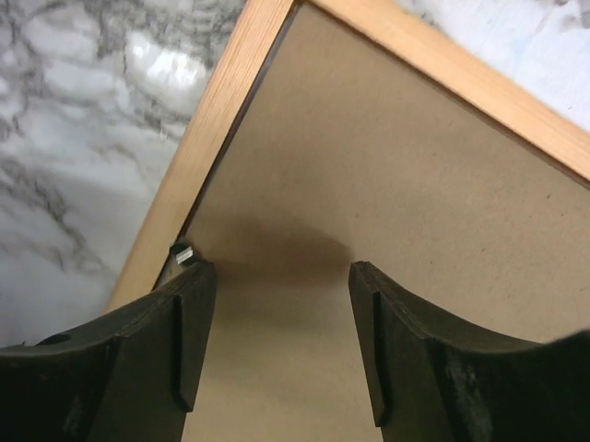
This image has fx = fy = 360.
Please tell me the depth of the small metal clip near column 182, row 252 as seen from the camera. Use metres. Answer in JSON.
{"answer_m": 0.150}
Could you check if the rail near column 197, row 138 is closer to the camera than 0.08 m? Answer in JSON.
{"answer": false}
